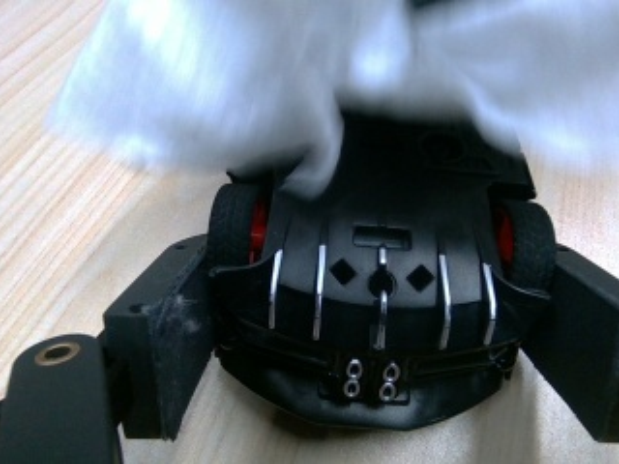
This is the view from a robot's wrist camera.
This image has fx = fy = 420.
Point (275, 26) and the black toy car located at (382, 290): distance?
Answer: Approximately 4.7 cm.
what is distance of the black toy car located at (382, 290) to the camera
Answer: The black toy car located at (382, 290) sits about 7.0 cm away.
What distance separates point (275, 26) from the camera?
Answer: Roughly 6.8 cm from the viewpoint.
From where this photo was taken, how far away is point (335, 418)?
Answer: Estimated at 7.7 cm.
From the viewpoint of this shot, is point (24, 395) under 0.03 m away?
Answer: no
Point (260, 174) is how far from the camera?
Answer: 8.7 cm or so.
